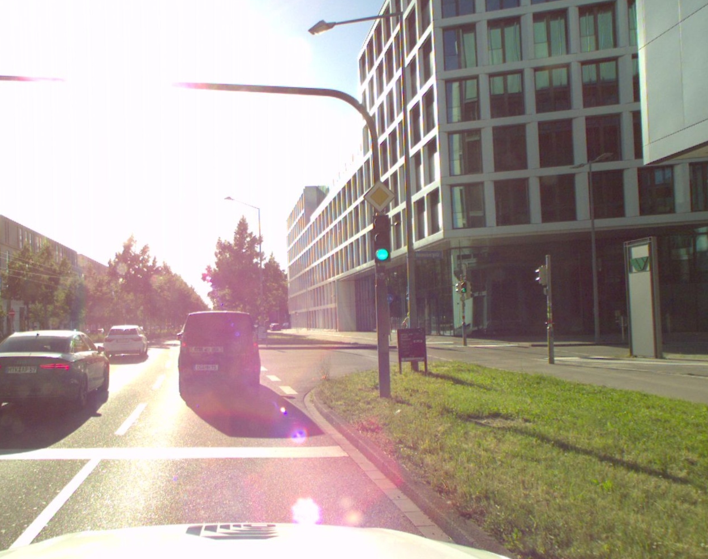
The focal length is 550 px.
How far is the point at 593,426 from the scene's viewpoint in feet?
23.6

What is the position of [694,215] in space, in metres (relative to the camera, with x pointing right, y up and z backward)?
(18.96, 3.48, -38.13)

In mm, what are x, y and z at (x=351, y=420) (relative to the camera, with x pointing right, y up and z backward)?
(-99, -1885, -7528)

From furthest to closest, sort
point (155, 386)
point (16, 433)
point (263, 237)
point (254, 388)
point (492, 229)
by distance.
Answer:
1. point (263, 237)
2. point (492, 229)
3. point (155, 386)
4. point (254, 388)
5. point (16, 433)

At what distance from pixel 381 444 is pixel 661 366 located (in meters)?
13.7

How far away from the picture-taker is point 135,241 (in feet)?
172

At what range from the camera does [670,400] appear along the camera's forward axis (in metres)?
11.3

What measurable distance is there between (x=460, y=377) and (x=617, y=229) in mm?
29919

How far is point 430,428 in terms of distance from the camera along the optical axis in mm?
6838

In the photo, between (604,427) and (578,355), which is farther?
(578,355)

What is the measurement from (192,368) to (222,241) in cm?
4583

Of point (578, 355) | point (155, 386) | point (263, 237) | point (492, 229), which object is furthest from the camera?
point (263, 237)

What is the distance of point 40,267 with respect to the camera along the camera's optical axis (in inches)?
2222

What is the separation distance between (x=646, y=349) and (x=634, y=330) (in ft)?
2.77

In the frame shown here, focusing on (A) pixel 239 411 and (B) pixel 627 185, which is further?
(B) pixel 627 185

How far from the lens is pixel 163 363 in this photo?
748 inches

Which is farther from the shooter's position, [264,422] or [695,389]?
[695,389]

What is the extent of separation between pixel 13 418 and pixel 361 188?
7.01m

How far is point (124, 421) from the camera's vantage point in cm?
777

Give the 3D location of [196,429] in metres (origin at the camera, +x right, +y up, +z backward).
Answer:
(-2.22, -2.07, -7.30)

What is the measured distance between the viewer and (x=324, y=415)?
8691mm

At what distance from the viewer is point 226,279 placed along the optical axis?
50568 millimetres

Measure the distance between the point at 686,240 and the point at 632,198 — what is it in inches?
292
